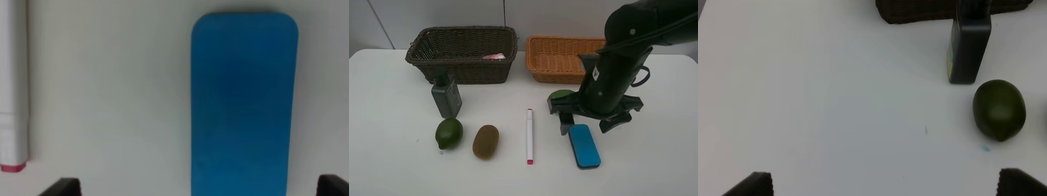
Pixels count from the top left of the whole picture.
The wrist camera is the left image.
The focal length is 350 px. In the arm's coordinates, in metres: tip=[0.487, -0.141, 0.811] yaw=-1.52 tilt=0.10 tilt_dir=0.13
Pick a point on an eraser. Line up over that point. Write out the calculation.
Eraser: at (244, 113)
Spot straight below the gripper: (198, 129)
Error right in the image ≈ 0.023 m
Error up in the image ≈ 0.009 m
Image right, in the arm's axes = (cos(yaw), sin(yaw)) = (cos(-1.52), sin(-1.52)) = (0.051, -0.999)
Image up, in the arm's axes = (-sin(yaw), cos(yaw)) = (0.999, 0.051)
Move = error right * image right + error up * image up = 0.023 * (0.051, -0.999) + 0.009 * (0.999, 0.051) = (0.010, -0.023) m
Goal = tip + move = (0.487, -0.141) + (0.010, -0.023) = (0.497, -0.164) m
Distance to move = sqrt(0.010^2 + (-0.023)^2) = 0.025 m
Lined up before moving (within 0.02 m)? 0.025 >= 0.02, so no
